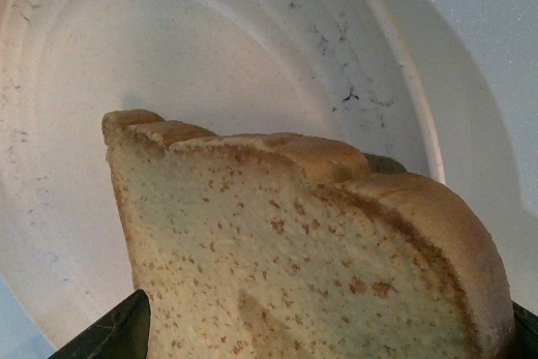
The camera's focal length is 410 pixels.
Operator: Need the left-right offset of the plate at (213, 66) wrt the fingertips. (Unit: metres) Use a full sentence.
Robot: Measured sideways from the fingers, the position of the plate is 0.033 metres to the left.
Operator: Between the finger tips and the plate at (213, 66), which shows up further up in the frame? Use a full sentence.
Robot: In the frame, the plate at (213, 66) appears further up.
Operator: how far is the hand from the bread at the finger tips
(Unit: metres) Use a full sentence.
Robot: The bread lies roughly 0.008 metres from the fingertips.
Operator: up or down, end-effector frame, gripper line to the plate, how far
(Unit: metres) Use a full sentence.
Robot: In the wrist view, the vertical jog that puts the tool tip in line with the plate is 0.043 metres up.
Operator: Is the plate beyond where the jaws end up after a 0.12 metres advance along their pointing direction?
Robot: no
